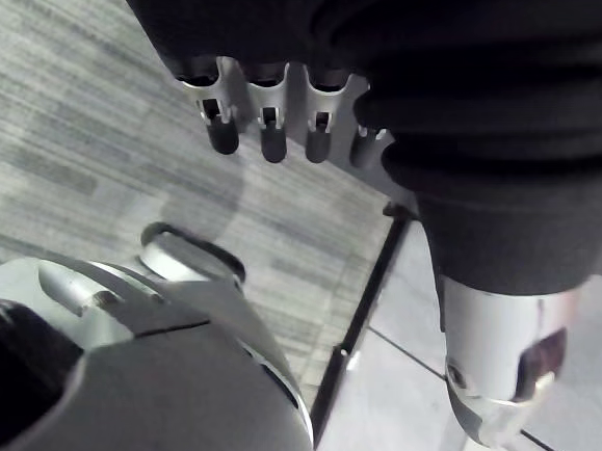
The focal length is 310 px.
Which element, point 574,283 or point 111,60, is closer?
point 574,283

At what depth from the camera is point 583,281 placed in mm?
77

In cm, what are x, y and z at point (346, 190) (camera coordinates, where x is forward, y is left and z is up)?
(72.4, -10.6, 8.1)

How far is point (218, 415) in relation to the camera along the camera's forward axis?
12.4 centimetres

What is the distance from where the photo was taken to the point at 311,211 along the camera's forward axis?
0.694 m

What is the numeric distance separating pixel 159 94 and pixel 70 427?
1.884 feet

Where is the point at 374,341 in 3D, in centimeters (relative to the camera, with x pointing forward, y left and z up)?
(68.3, -16.1, -25.3)

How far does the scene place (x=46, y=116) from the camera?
19.28 inches

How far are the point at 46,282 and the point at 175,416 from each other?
11.7 centimetres

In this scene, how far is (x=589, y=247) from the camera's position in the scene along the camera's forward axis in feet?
0.210

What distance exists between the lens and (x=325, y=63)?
0.081m

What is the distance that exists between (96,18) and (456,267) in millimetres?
661

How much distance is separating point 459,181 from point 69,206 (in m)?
0.615

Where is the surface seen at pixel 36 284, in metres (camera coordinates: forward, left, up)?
(0.171, 0.146, -0.032)

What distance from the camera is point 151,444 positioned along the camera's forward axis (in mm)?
99

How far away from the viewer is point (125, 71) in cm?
52.7

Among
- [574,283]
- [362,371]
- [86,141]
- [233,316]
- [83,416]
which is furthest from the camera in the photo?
[362,371]

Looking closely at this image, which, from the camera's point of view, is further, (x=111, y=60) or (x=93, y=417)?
(x=111, y=60)

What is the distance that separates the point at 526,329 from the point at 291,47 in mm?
94

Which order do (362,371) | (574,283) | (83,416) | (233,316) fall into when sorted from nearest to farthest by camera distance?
(574,283)
(83,416)
(233,316)
(362,371)

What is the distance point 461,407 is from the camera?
0.121 metres

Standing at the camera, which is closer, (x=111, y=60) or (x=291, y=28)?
(x=291, y=28)

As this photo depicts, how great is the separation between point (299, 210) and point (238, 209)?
0.135 meters
